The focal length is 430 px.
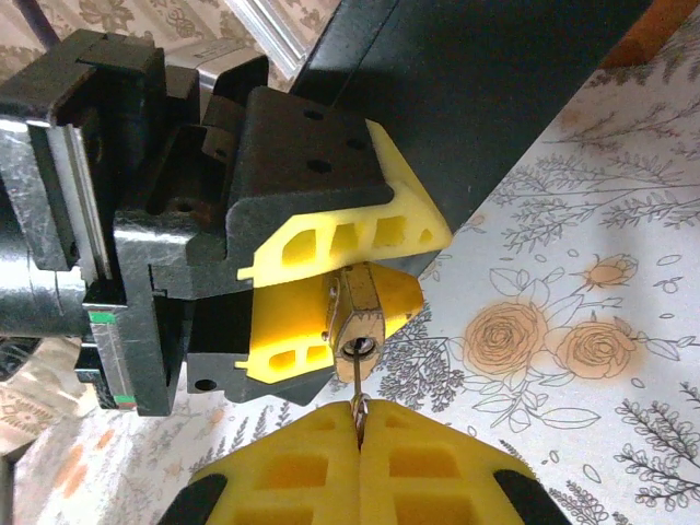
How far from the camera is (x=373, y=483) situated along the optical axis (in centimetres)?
6.1

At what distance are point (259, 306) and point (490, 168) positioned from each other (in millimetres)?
103

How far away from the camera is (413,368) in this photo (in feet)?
0.735

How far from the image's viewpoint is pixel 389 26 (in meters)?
0.129

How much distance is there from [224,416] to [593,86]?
0.337 metres

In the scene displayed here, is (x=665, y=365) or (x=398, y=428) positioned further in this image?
(x=665, y=365)

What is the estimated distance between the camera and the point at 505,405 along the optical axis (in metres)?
0.180

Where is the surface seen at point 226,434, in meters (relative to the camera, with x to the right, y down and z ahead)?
(-0.085, 0.116, 0.285)

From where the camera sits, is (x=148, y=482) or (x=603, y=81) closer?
(x=603, y=81)

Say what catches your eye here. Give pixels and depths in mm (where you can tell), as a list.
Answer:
- thin silver key (358,377)
- tiny brass padlock (356,315): 99 mm

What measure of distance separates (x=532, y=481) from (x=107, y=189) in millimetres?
90

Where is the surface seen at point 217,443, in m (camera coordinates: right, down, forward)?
(-0.092, 0.122, 0.286)

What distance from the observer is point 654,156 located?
0.214 m

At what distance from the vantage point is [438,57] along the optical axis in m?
0.136

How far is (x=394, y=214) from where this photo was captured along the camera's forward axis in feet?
0.345

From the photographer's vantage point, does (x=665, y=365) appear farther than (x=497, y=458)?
Yes

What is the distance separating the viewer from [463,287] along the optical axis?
238 millimetres

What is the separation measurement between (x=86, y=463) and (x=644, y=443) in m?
0.440
